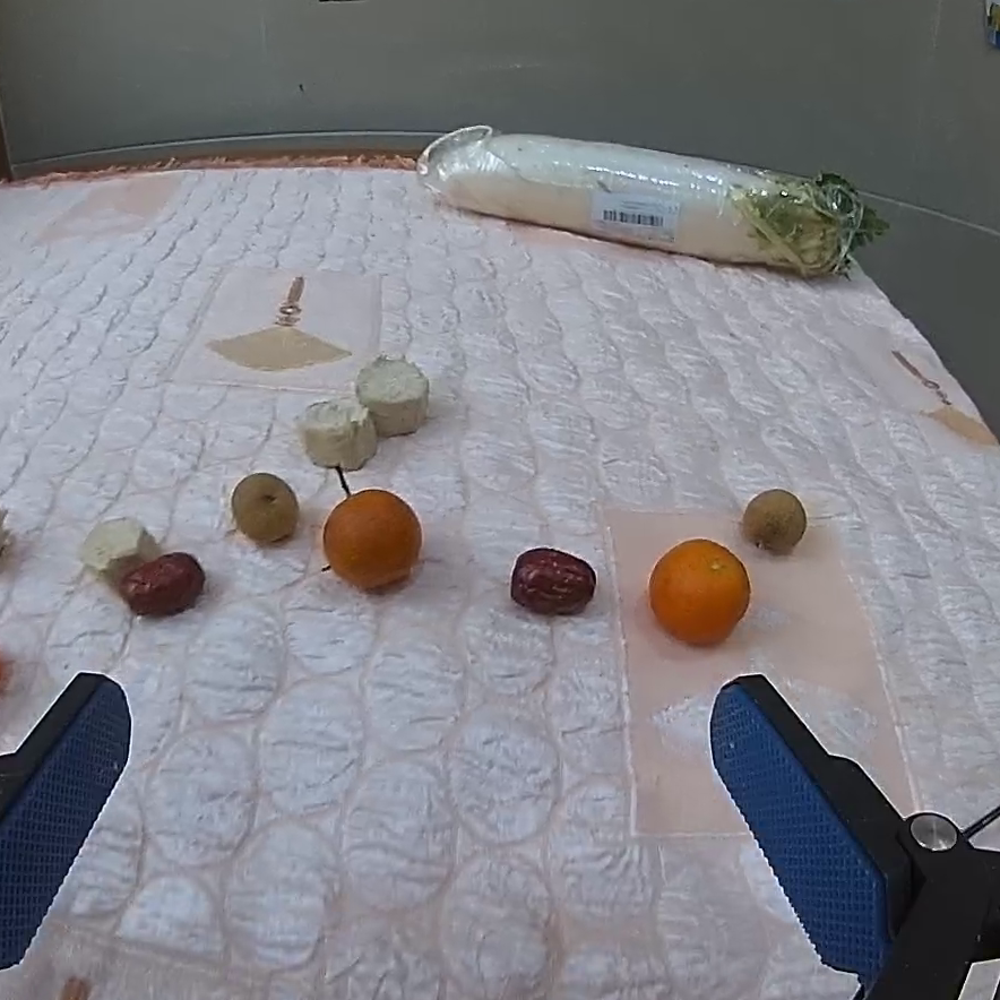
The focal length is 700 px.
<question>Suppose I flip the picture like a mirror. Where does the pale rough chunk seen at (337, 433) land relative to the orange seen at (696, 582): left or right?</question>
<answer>right</answer>
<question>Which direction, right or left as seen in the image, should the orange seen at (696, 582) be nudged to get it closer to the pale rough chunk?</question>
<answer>left</answer>
